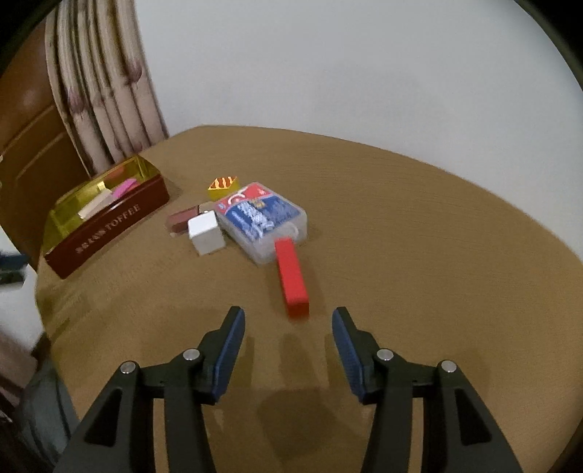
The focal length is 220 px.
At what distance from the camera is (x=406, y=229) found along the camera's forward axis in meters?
0.225

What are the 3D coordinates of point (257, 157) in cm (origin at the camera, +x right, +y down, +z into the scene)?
(-5.6, -16.5, 38.4)

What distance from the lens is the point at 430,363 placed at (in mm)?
128

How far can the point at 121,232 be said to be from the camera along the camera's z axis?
0.898 ft

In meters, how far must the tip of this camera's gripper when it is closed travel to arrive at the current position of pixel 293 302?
0.025

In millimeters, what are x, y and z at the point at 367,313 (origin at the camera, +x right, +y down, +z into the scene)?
(63, 52, 166)

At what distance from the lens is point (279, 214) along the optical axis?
0.710ft

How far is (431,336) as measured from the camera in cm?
14.2

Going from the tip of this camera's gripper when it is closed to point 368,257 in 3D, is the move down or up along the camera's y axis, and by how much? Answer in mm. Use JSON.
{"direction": "up", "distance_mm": 28}

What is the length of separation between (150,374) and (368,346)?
0.088 m

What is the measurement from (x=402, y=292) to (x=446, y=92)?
34.6 cm

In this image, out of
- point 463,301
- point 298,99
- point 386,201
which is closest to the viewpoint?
point 463,301

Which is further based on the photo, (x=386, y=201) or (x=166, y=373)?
(x=386, y=201)

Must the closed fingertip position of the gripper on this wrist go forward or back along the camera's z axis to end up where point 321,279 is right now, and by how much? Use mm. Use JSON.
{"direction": "forward", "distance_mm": 64}

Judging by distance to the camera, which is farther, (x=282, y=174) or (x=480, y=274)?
(x=282, y=174)

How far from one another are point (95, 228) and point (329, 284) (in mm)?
322

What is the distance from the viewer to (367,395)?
0.205 feet

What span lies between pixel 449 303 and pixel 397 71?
0.376m

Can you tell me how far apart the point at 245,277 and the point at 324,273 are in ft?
0.236

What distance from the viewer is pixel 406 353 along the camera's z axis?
5.43 inches

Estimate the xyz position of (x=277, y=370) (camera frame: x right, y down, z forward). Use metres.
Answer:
(-0.008, 0.086, 0.143)

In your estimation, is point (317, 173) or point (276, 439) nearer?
point (276, 439)

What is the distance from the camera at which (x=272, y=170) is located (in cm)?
34.1

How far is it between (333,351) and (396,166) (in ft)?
1.017

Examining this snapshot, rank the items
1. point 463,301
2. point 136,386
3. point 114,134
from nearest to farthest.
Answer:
1. point 136,386
2. point 463,301
3. point 114,134

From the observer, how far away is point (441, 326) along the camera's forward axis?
14.6cm

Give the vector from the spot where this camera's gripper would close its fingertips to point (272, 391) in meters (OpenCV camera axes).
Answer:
(-0.012, 0.061, 0.003)
